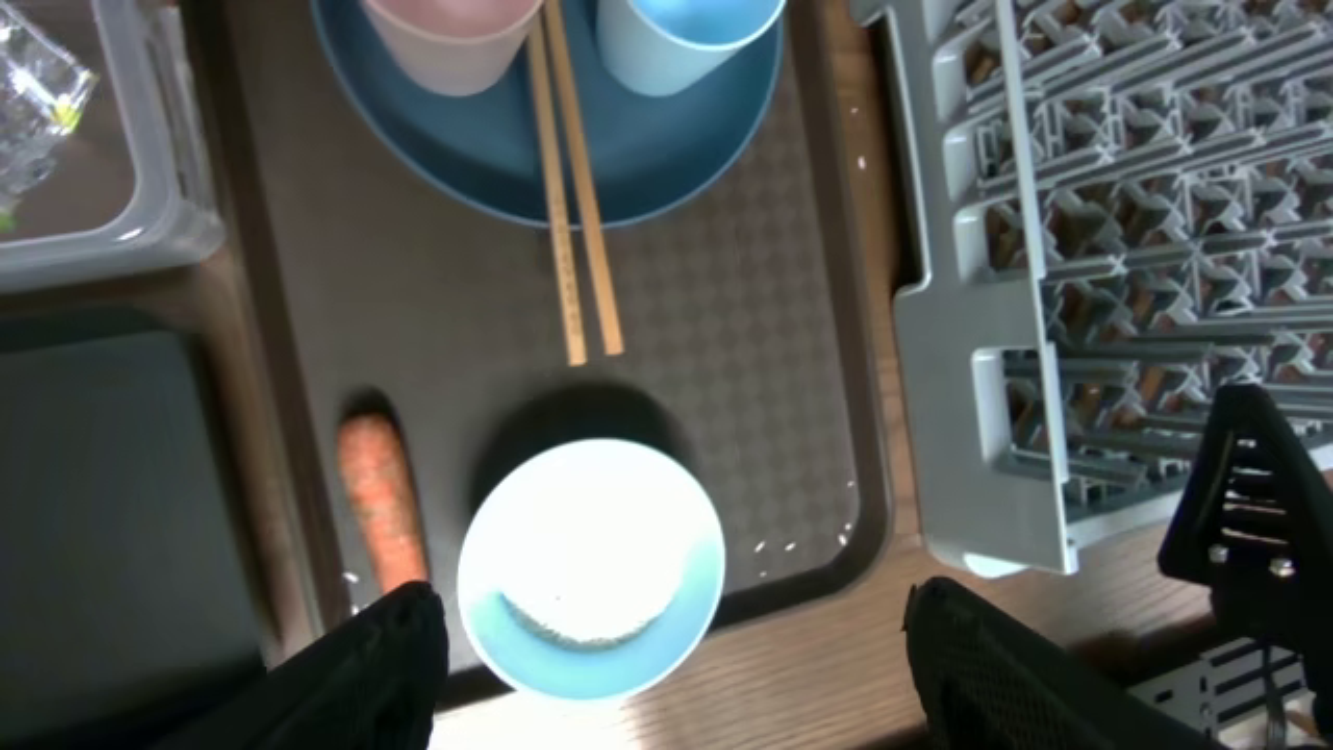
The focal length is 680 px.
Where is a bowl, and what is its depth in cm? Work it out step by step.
Pixel: (598, 511)
Opposite edges: (459, 569), (723, 569)
Size in the image = 723 - 459 = 264 px
Physical size ≈ 11.9 cm
Distance from the camera = focal length * physical size / size in the image = 680 * 11.9 / 264 = 30.7 cm
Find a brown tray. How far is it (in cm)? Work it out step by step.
Pixel: (405, 284)
Opposite edges: (265, 339), (860, 263)
Size in the image = sqrt((860 - 265)^2 + (339 - 263)^2) = 600 px
Physical size ≈ 29.7 cm
Distance from the camera = focal length * physical size / size in the image = 680 * 29.7 / 600 = 33.7 cm
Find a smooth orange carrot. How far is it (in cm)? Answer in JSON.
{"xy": [371, 459], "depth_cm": 29.0}
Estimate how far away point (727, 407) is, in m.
0.365
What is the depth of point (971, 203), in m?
0.330
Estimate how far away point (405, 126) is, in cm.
29.7
